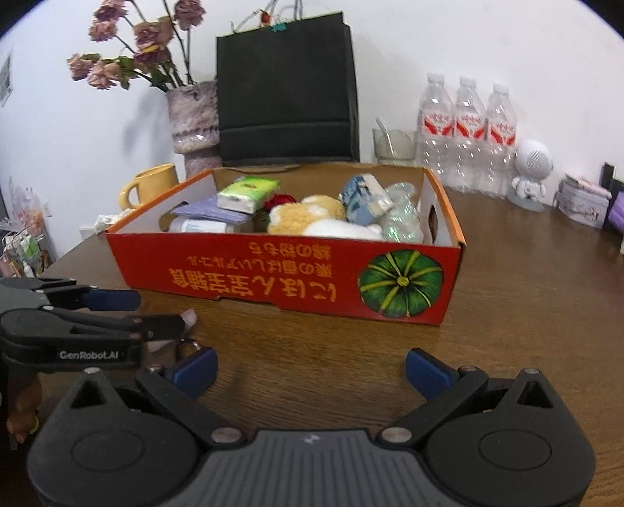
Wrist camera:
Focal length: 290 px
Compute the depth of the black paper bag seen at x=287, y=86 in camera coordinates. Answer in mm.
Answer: roughly 407 millimetres
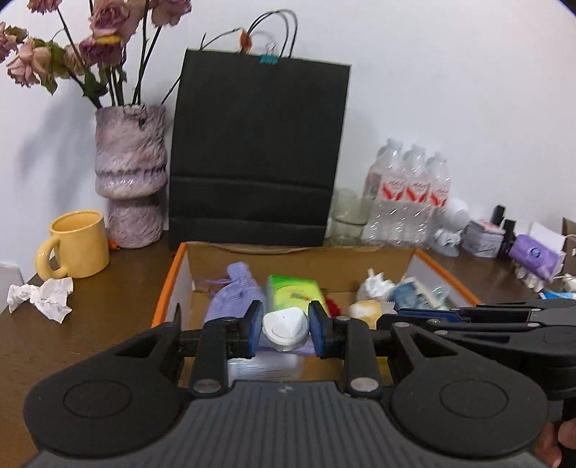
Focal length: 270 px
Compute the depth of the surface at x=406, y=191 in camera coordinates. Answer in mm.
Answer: roughly 496 millimetres
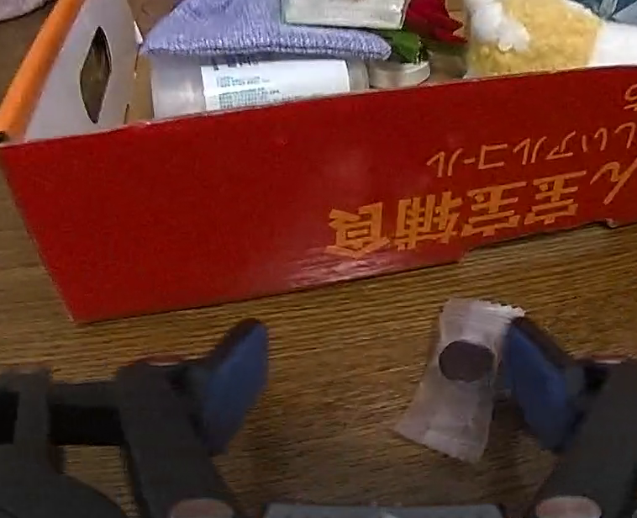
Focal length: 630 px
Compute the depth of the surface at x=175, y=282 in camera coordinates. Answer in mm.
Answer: roughly 188 millimetres
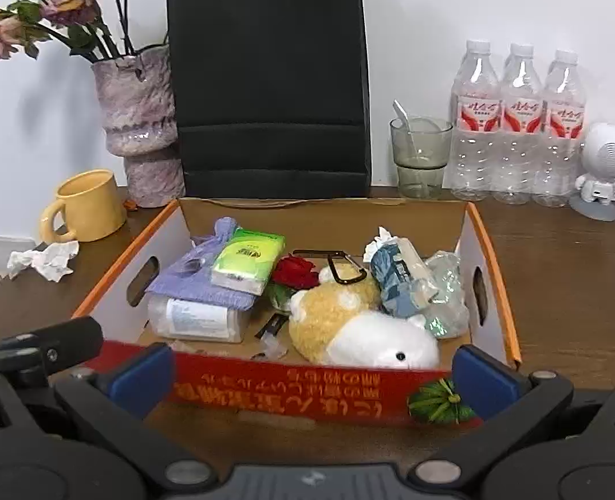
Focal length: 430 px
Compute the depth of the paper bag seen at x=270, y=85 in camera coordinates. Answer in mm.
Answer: roughly 489 millimetres
